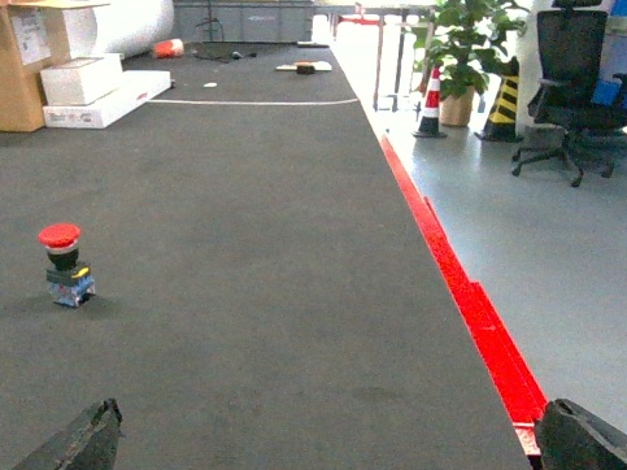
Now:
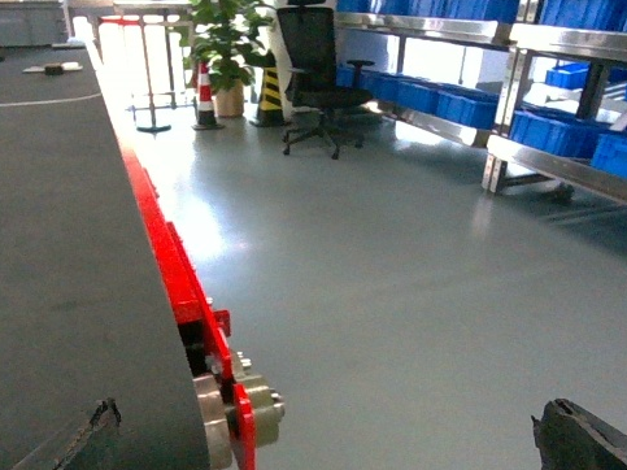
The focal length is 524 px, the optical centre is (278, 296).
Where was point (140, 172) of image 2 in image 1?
[421, 201]
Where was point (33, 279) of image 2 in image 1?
[324, 339]
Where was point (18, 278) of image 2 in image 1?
[307, 333]
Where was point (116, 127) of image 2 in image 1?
[380, 141]
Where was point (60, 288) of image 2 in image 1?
[359, 361]
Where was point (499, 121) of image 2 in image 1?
out of view
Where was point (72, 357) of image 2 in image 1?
out of view
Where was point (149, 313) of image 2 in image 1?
[486, 433]
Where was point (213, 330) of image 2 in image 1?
out of view
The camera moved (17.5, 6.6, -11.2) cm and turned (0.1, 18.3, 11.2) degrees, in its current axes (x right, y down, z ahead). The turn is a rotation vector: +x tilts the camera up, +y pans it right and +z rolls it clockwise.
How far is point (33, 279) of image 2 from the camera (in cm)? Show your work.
In image 1: (324, 339)
Lens distortion: small
Corrected for the turn = (324, 339) rotated by (-0.1, -18.3, -11.2) degrees = (163, 348)
Parallax in x = 163 - 33 = 130 px
Pixels from centre = 163 - 278 = -115 px
Depth = (focal length * move right - pixels from centre * move ahead) / parallax = (524 * 17.5 - (-115) * (-11.2)) / 130 = (9170 - 1288) / 130 = 7882 / 130 = 60.6 cm
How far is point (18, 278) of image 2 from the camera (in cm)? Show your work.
In image 1: (307, 333)
Lens distortion: small
Corrected for the turn = (307, 333) rotated by (-0.1, -18.3, -11.2) degrees = (145, 345)
Parallax in x = 145 - 18 = 127 px
Pixels from centre = 145 - 278 = -133 px
Depth = (focal length * move right - pixels from centre * move ahead) / parallax = (524 * 17.5 - (-133) * (-11.2)) / 127 = (9170 - 1489.6) / 127 = 7680.4 / 127 = 60.5 cm
